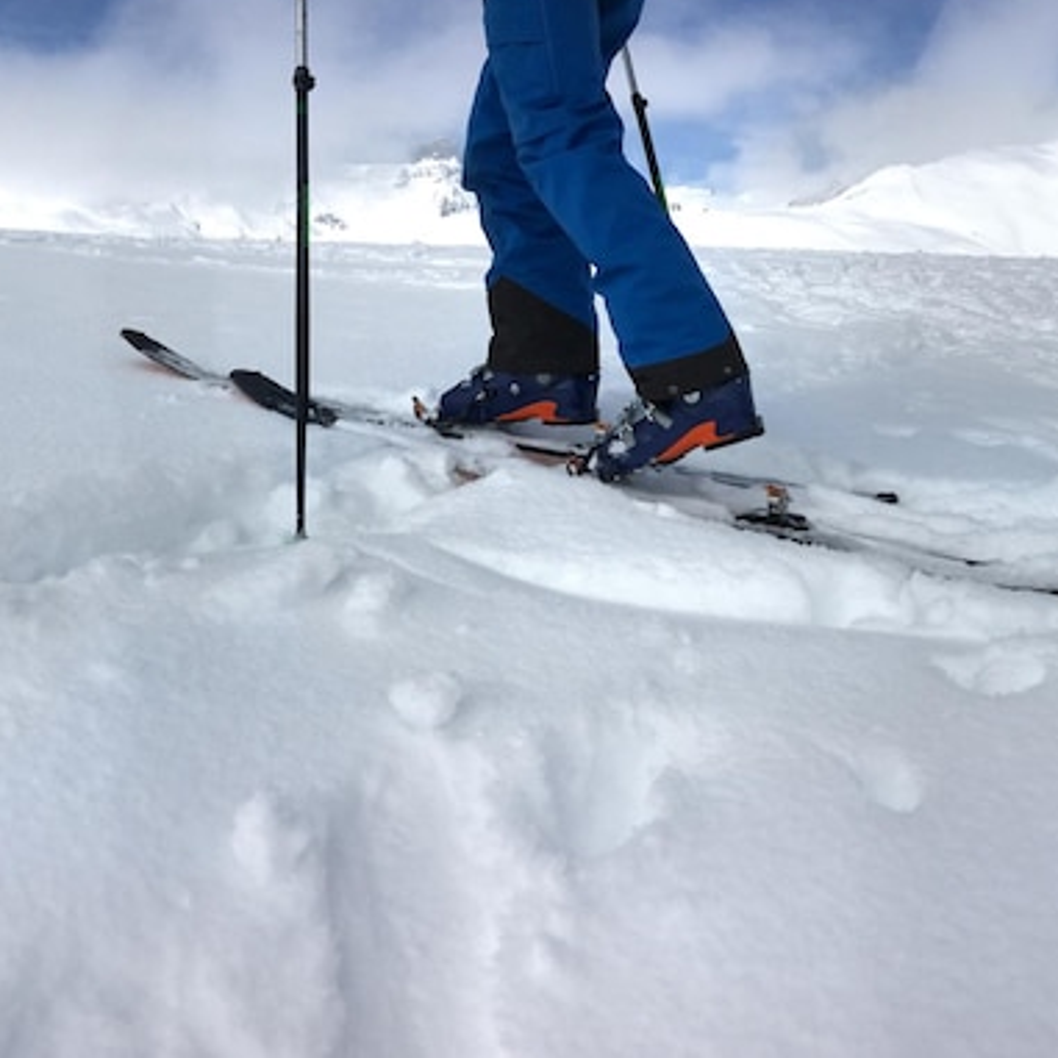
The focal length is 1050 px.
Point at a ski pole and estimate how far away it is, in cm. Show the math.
Pixel: (645, 129)
Edge pixels: (623, 48), (665, 209)
Size in the image = √((665 - 623)² + (209 - 48)²) = 166 px
True size ≈ 28.0 cm
Depth = focal length · true size / size in the image = 1050 · 28.0 / 166 = 177.1 cm
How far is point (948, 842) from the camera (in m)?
0.672
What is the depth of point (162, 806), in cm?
66.2
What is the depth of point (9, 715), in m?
0.710
